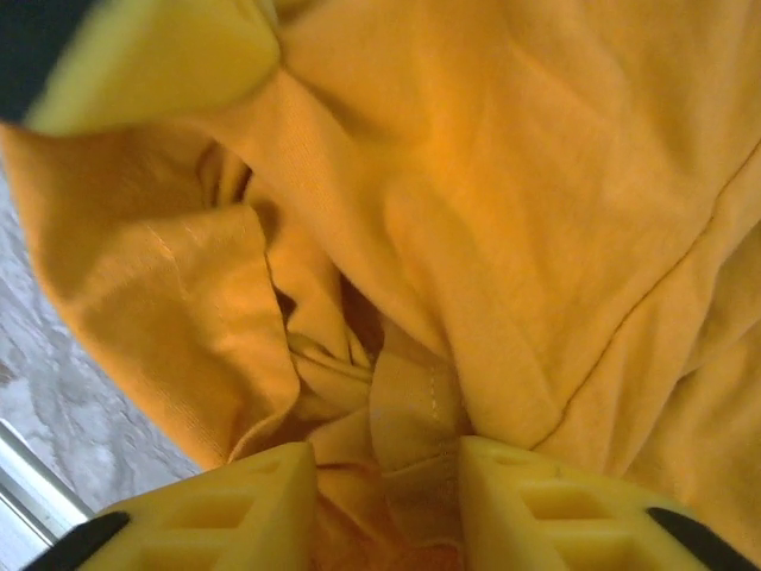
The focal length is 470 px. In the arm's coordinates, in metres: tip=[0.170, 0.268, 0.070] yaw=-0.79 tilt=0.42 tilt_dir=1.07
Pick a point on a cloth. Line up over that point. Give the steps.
Cloth: at (477, 217)
Spot straight below the gripper: (390, 449)
Gap right in the picture ~ 0.020 m
Gap up in the picture ~ 0.050 m
Picture right, in the arm's axes = (cos(yaw), sin(yaw)) = (cos(-0.79), sin(-0.79)) = (0.704, -0.710)
Picture up, in the arm's axes = (-sin(yaw), cos(yaw)) = (0.710, 0.704)
Move = gap right * picture right + gap up * picture up = 0.020 * (0.704, -0.710) + 0.050 * (0.710, 0.704) = (0.050, 0.021) m
Target = tip + move = (0.170, 0.268) + (0.050, 0.021) = (0.220, 0.289) m
Distance to move = sqrt(0.050**2 + 0.021**2) = 0.054 m
Lined up before moving (within 0.02 m)? 0.054 >= 0.02, so no
